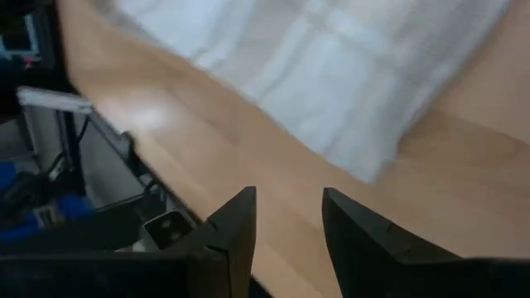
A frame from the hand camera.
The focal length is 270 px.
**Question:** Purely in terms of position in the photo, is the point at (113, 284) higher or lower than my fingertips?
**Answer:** Lower.

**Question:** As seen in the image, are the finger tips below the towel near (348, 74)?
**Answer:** Yep.

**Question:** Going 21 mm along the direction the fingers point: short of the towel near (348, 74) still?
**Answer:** Yep.

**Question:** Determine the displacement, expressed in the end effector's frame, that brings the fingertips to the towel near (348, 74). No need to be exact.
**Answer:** 3 cm to the right, 4 cm up and 4 cm forward.

